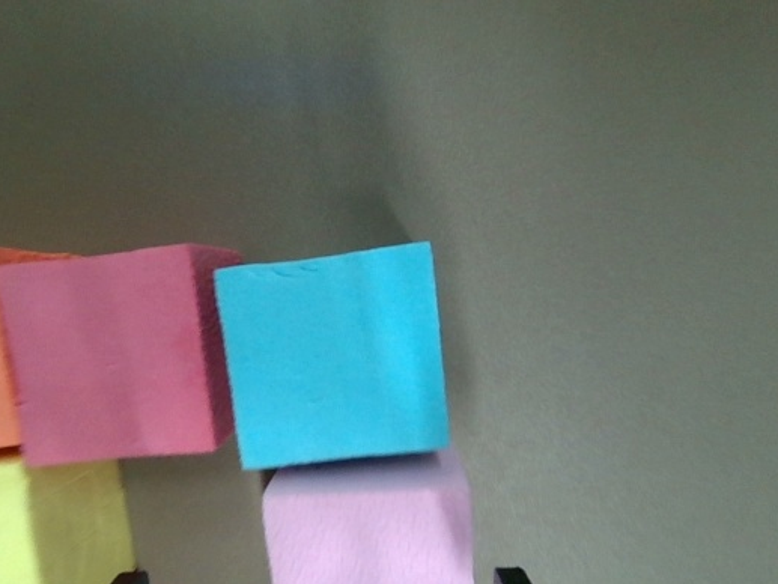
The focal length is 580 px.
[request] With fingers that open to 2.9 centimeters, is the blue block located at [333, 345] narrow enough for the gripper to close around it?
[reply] No
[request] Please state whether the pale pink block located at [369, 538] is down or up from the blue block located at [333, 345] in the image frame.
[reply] down
